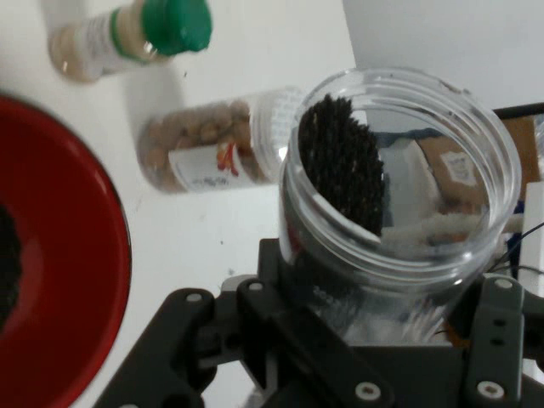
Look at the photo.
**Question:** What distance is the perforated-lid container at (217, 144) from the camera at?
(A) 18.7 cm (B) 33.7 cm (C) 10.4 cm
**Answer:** B

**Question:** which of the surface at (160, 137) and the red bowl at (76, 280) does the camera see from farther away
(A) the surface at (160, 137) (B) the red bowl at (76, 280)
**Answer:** A

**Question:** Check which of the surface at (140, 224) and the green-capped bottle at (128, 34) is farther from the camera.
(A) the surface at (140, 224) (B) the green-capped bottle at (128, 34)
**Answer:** A

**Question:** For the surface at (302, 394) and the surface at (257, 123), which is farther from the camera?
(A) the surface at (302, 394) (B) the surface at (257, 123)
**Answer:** B

